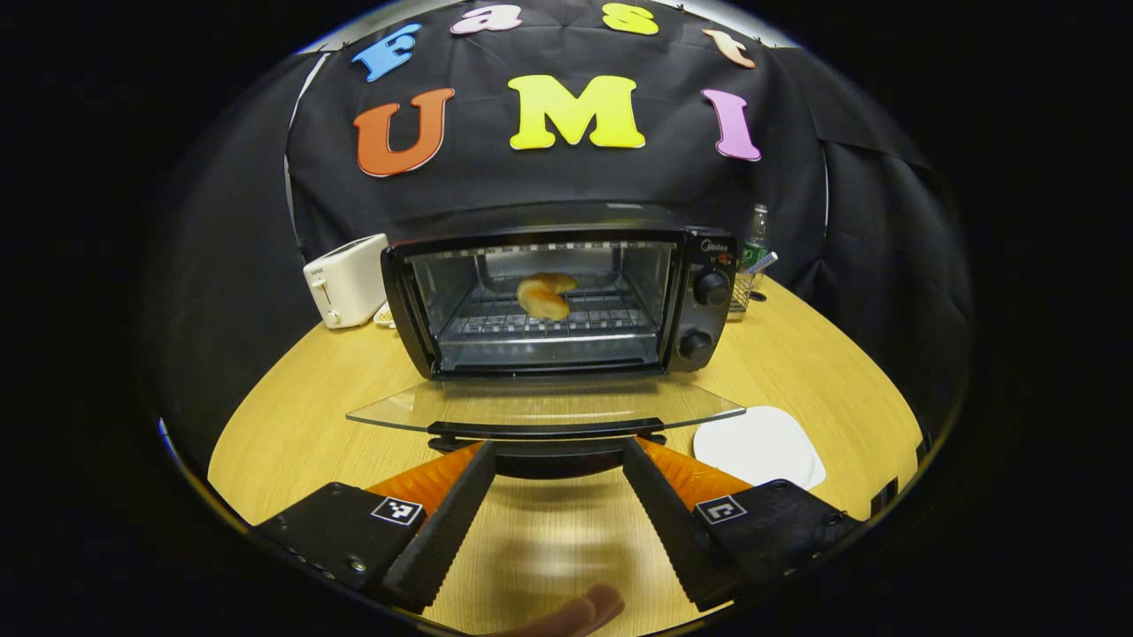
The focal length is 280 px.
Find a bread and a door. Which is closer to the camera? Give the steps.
Bread: at (543, 295), depth ≈ 32.2 cm
Door: at (545, 409), depth ≈ 28.8 cm
Compare the depths: 28.8 < 32.2
Closer: door
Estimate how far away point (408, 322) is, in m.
0.264
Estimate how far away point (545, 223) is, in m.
0.233
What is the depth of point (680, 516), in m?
0.067
